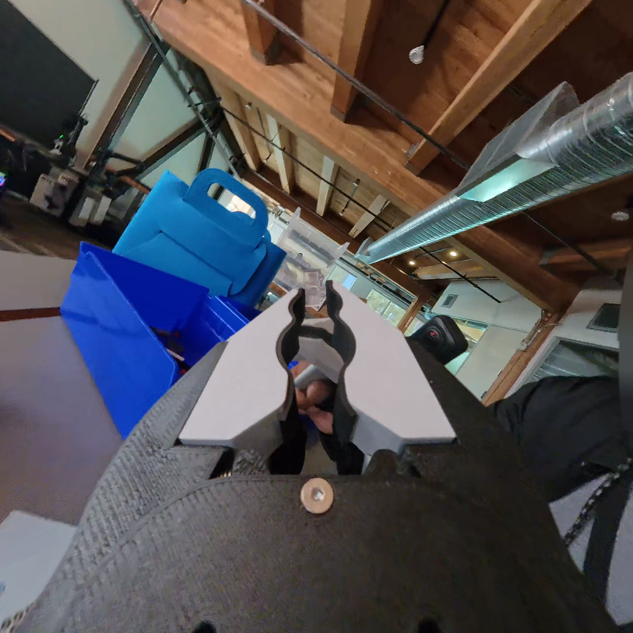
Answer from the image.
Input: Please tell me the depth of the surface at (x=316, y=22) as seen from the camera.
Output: Its depth is about 9.3 feet.
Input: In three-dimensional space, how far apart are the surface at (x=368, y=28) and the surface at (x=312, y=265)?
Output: I'd say 7.6 feet.
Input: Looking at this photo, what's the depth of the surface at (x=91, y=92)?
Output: Roughly 11.2 feet from the viewpoint.
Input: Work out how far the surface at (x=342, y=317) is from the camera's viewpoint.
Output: Depth: 0.3 feet.
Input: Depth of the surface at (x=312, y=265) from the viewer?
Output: It's roughly 6.1 feet from the lens.
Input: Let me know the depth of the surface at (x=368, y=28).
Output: That's 7.8 feet.
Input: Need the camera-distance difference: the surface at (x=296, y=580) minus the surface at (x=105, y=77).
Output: Something like -11.6 feet.
